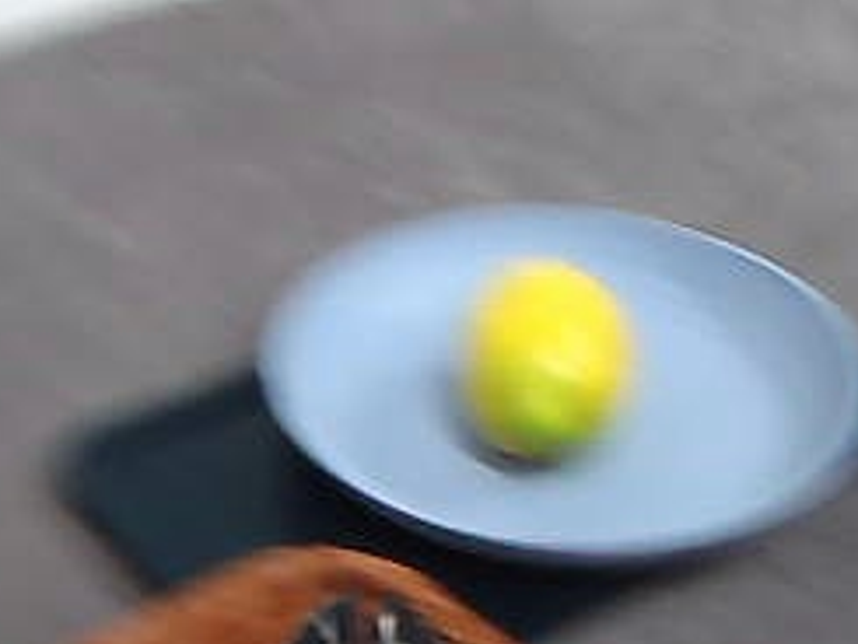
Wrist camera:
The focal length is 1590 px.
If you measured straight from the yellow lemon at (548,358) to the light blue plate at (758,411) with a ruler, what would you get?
The distance from the yellow lemon at (548,358) to the light blue plate at (758,411) is 3.6in.
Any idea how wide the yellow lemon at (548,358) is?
The yellow lemon at (548,358) has a width of 2.2in.
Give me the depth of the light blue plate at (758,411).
Measured from the camera, the light blue plate at (758,411) is 21.9in away.
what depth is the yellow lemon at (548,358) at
Along the camera's viewing axis, the yellow lemon at (548,358) is 20.2in out.
